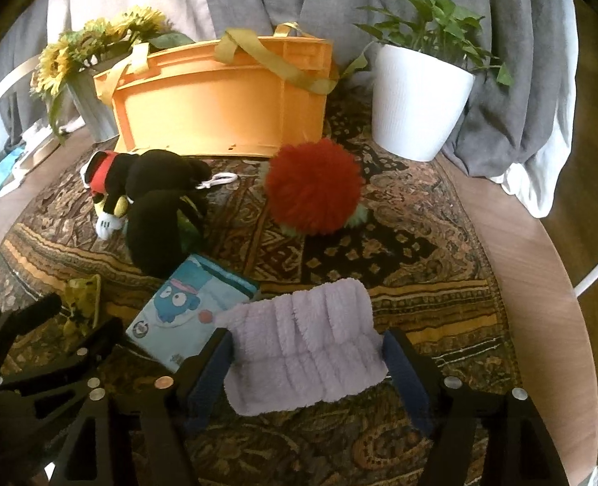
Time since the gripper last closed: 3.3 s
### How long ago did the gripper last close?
3.3 seconds ago

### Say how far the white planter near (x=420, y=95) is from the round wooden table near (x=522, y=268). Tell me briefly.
23.9 cm or so.

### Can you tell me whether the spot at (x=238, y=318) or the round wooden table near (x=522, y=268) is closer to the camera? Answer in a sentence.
I'd say the spot at (x=238, y=318).

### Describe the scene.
Various items sit on a patterned cloth covering a wooden table, including a plush toy, a fluffy ball, a cartoon pack and a soft cloth. A bin with straps stands at the back between flowers and a potted plant. Curtains hang behind, and dark gripper parts reach in from the bottom.

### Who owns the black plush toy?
I can't tell who owns it from the photo.

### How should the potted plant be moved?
Keep it upright, gripping the pot gently.

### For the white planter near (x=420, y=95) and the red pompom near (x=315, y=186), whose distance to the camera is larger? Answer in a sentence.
It's the white planter.

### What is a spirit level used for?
It shows whether a surface is level or upright.

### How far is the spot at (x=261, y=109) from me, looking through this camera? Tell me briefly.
24.2 cm, roughly.

